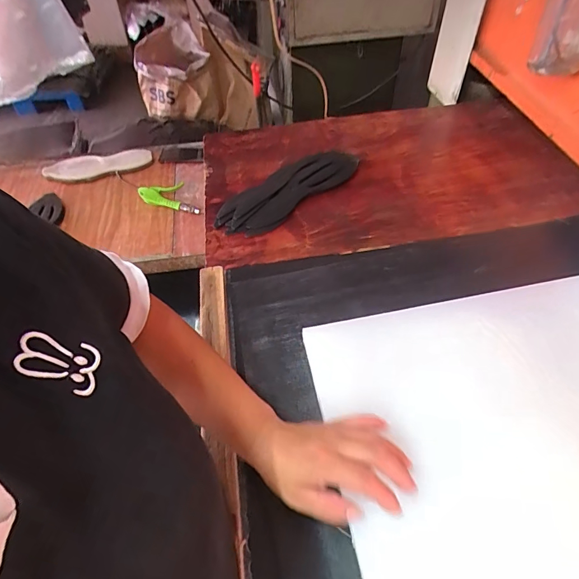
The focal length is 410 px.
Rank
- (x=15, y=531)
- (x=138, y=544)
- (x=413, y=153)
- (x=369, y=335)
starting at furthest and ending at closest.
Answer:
(x=413, y=153)
(x=369, y=335)
(x=138, y=544)
(x=15, y=531)

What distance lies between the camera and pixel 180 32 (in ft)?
7.422

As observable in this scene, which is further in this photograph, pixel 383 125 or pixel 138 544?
pixel 383 125

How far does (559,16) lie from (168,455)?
75.4 cm

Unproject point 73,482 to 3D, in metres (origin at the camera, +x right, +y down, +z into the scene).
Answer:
(-0.099, 0.088, 0.187)

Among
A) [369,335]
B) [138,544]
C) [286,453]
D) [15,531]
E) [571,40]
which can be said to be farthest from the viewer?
[571,40]

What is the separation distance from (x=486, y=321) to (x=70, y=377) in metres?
0.447

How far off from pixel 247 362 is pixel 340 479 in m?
0.209

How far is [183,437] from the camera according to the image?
26.4 cm

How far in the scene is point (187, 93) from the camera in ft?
7.631

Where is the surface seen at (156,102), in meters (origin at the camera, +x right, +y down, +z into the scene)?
(-0.749, -1.052, 2.309)

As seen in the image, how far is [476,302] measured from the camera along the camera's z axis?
1.699 ft

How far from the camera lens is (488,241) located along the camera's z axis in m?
0.623

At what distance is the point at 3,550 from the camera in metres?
0.153

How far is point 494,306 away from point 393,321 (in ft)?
0.413

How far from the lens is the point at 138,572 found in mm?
189

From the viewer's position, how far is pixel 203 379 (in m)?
0.381

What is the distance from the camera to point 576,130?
0.624 m

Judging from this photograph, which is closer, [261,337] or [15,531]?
[15,531]

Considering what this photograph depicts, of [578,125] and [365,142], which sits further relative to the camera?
[365,142]

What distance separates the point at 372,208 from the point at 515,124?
420mm

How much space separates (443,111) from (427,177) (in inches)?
10.66

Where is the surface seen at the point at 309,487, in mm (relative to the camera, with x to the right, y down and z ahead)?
(16, 162, 336)
